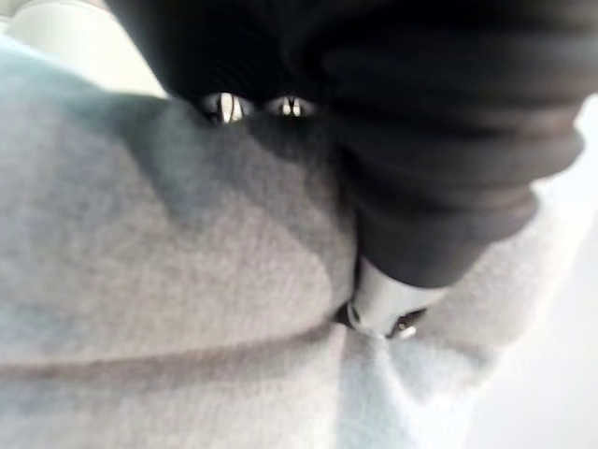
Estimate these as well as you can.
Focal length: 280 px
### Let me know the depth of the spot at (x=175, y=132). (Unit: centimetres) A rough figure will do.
7 cm

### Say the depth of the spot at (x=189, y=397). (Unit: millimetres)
81 mm

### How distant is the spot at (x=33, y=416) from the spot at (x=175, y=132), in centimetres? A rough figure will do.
8 cm

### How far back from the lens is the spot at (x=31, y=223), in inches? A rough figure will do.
3 in

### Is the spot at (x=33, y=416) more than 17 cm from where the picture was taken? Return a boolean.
False

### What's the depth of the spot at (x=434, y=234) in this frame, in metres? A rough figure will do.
0.06 m

